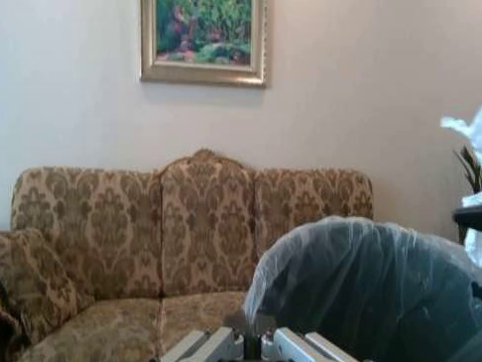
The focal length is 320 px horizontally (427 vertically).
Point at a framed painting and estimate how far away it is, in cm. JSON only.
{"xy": [201, 28], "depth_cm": 202.1}
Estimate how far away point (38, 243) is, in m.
1.426
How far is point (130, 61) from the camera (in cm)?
196.8
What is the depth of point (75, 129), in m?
1.927
